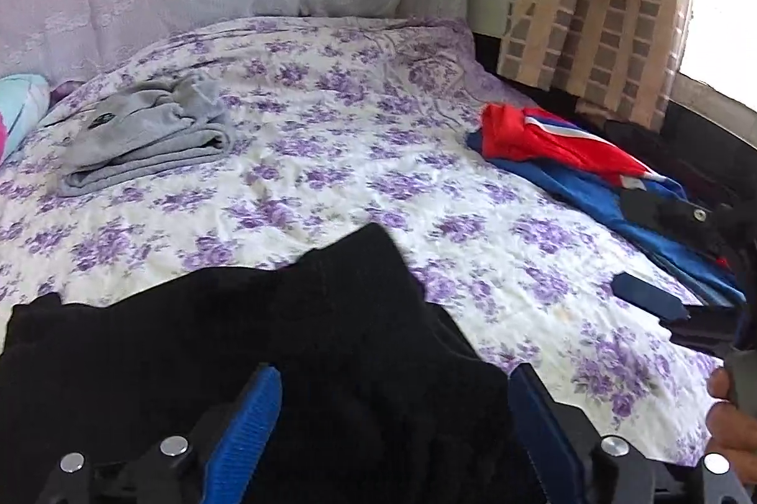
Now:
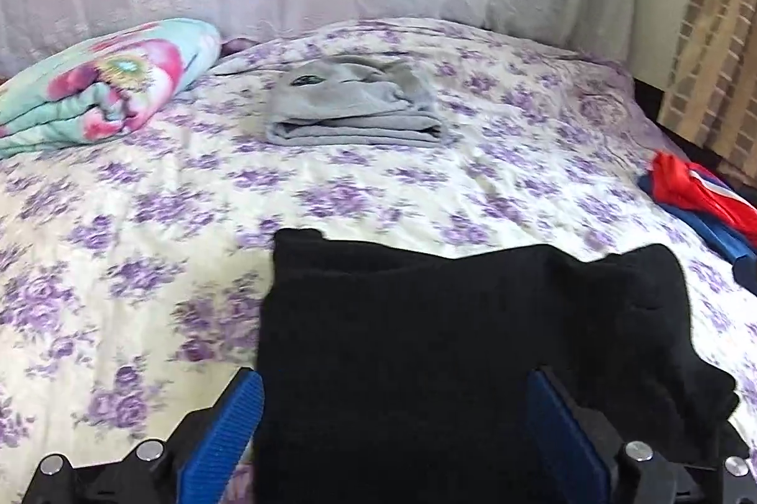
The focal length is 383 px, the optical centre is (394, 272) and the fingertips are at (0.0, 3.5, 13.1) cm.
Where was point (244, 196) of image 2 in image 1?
[33, 262]
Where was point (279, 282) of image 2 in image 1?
[2, 361]
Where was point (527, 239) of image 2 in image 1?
[282, 245]
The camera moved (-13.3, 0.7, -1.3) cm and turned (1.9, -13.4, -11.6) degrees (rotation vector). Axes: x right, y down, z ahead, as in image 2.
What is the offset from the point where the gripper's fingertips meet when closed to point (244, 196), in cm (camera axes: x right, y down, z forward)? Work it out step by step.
Same point in image 1: (33, 262)
Lens distortion: too large to triangulate
Depth by eye ≈ 32.4 cm
Right of the camera ≈ -13.6 cm
Down from the camera ≈ -6.9 cm
From the fingertips = (right, down, depth) - fingertips = (-13.6, -6.9, 32.4) - (0.0, 3.5, 13.1) = (-13.6, -10.4, 19.3) cm
Is that point where the fingertips would close? no
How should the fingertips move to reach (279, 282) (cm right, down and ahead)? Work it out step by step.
Same point in image 1: (2, 361)
Lens distortion: too large to triangulate
Depth by eye ≈ 18.8 cm
Right of the camera ≈ -5.8 cm
Down from the camera ≈ 0.5 cm
From the fingertips = (right, down, depth) - fingertips = (-5.8, 0.5, 18.8) - (0.0, 3.5, 13.1) = (-5.8, -3.0, 5.7) cm
Is that point where the fingertips would close? no
